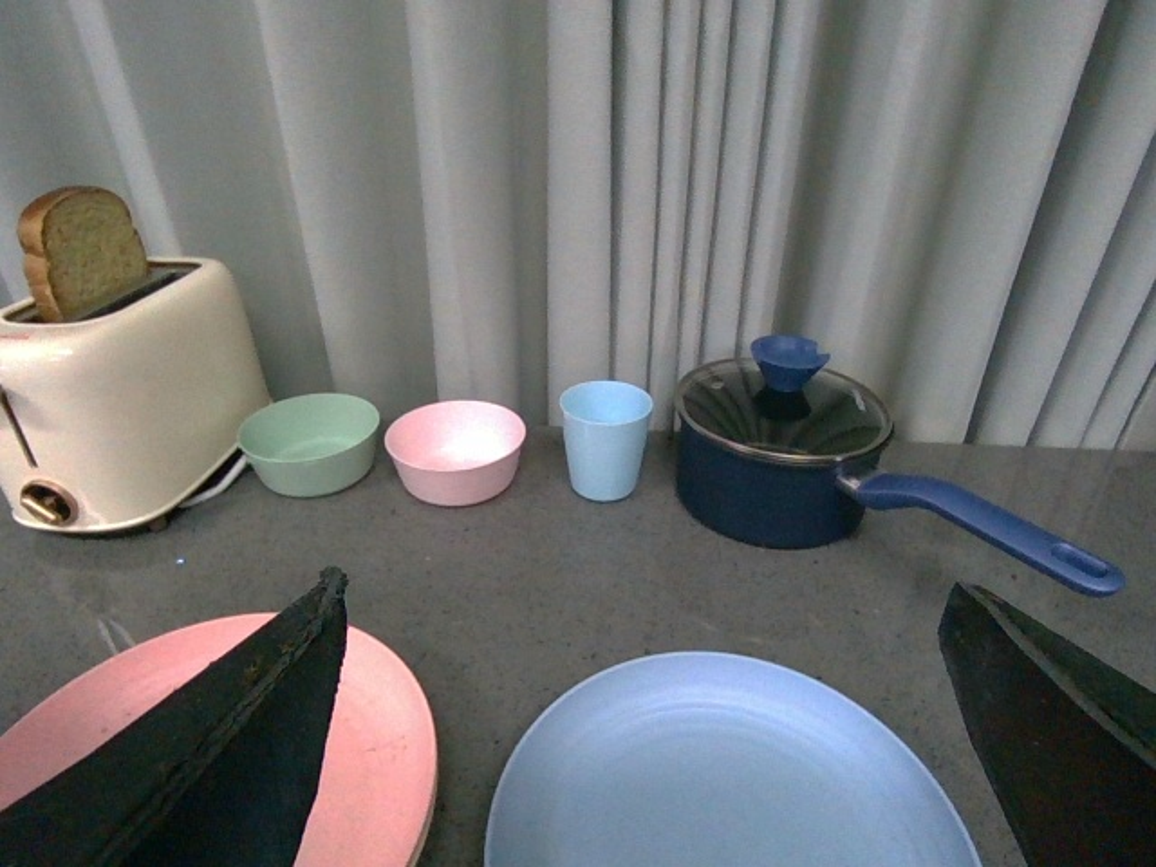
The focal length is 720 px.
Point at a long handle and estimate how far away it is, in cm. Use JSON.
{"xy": [1044, 551], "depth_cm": 40.5}
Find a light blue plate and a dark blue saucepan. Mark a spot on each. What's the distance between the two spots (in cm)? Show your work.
Light blue plate: at (705, 759), depth ≈ 38.4 cm
Dark blue saucepan: at (784, 438), depth ≈ 52.3 cm
Offset across the image ≈ 19.2 cm
Depth offset = 52.3 - 38.4 = 13.9 cm
Straight-line distance = sqrt(offset across the image^2 + depth offset^2) = sqrt(19.2^2 + 13.9^2) = 23.7 cm
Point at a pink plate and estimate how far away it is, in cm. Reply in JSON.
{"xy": [371, 813], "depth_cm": 34.5}
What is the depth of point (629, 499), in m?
0.601
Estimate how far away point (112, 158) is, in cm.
61.3
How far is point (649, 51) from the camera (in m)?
0.521
